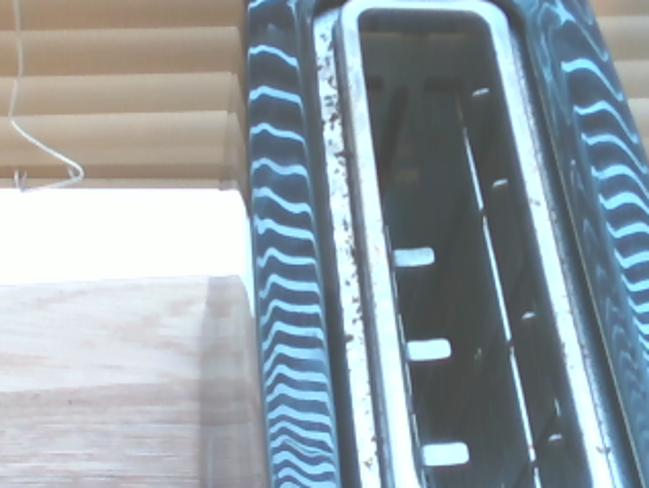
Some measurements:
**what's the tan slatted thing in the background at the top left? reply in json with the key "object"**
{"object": "window blinds"}

**Need to know if pixel [121, 374] is further from the camera than pixel [420, 242].**
yep

**Give the depth of pixel [185, 318] relative to the camera. [inches] A rough figure will do.**
16

**What's the z-distance of the toaster at [473, 294] from the camera in inches? A rough figure will do.**
10

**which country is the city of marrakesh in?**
marrakesh is in morocco.

**How far away from the viewer does pixel [555, 390] sit in inches? A rough figure will do.**
9

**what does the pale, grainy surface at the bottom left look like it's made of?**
wood, or a wood-look material

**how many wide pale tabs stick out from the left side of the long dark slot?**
there are three wide pale tabs on the left side of the slot.

